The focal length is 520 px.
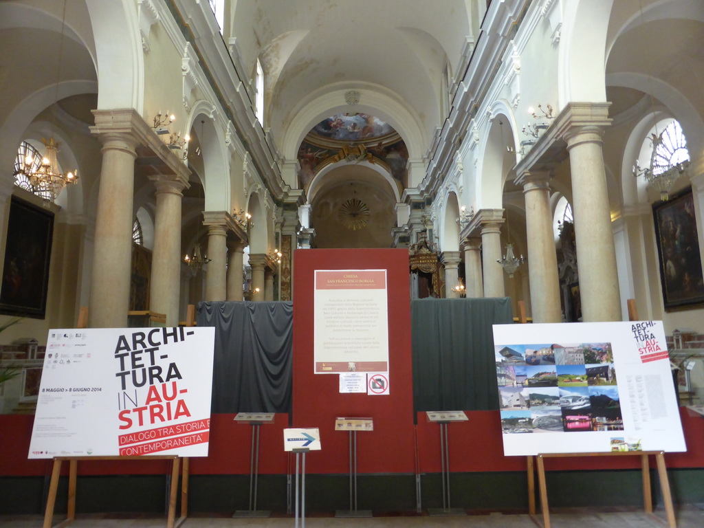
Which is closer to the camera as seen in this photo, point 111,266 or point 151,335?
point 151,335

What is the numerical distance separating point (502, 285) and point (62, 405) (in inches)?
381

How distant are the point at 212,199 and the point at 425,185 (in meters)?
10.9

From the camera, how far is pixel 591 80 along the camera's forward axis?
7.26 metres

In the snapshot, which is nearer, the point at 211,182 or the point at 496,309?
the point at 496,309

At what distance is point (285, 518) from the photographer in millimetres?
5074

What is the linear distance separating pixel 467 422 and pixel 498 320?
279 cm

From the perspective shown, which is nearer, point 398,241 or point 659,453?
point 659,453

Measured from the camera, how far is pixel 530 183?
893cm

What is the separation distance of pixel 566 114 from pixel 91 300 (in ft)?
22.5

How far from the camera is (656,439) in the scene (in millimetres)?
4785

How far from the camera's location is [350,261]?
5293 millimetres

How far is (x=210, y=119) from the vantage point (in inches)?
444

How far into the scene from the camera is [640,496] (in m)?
5.27

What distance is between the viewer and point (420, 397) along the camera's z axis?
24.8 feet

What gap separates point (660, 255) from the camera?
12.0m

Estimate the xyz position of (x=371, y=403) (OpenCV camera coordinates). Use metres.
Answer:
(0.20, 1.39, 5.14)

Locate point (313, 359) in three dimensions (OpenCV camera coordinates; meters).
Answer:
(-0.38, 0.96, 5.16)

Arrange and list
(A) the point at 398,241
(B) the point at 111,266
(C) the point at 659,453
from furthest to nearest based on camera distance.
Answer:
(A) the point at 398,241 → (B) the point at 111,266 → (C) the point at 659,453

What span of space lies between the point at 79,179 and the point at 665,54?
12.8m

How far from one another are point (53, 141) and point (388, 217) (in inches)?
1165

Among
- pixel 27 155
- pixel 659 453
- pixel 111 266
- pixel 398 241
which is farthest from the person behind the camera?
pixel 398 241

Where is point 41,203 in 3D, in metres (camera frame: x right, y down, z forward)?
(-7.09, -1.39, 11.80)
